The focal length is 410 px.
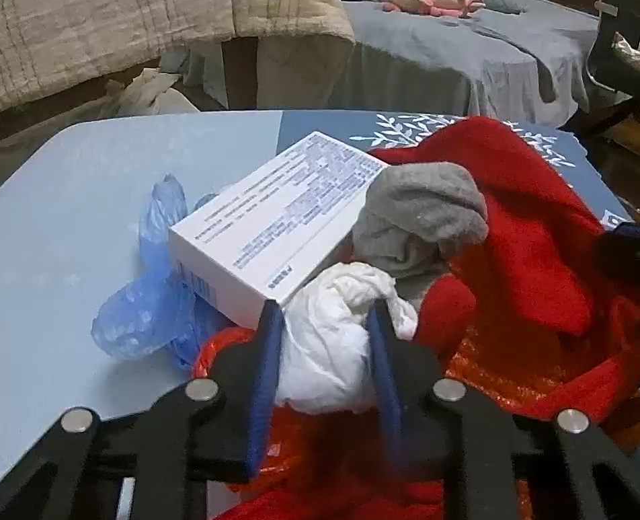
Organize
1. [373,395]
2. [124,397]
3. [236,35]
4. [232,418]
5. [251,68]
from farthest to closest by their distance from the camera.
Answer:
1. [251,68]
2. [236,35]
3. [124,397]
4. [373,395]
5. [232,418]

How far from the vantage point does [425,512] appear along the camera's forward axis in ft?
0.38

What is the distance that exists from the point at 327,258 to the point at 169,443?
10.7 centimetres

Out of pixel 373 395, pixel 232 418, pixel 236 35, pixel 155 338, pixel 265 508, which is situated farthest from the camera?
pixel 236 35

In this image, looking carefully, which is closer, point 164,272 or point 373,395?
point 373,395

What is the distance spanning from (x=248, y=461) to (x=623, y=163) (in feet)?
6.04

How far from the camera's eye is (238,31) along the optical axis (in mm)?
555

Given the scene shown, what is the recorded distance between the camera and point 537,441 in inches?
2.70

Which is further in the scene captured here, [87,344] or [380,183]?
[87,344]

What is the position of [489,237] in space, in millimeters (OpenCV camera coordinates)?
(66, -8, 152)

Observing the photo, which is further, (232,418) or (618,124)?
(618,124)

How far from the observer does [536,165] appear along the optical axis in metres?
0.15

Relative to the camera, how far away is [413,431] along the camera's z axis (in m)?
0.07

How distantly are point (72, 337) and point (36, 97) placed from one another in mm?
427

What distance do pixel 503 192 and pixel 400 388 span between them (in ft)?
0.35

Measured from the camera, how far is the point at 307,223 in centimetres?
17.0

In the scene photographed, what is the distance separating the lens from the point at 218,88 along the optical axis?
1673mm

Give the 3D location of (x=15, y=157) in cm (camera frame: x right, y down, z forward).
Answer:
(-132.1, -39.7, 138.8)

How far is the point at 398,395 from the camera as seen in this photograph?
3.23 inches

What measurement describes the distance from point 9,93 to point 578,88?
148.5cm

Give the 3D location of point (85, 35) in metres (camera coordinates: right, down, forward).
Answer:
(-0.314, -0.284, 0.421)

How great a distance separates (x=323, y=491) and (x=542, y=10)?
6.990 ft

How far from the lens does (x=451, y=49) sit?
78.5cm
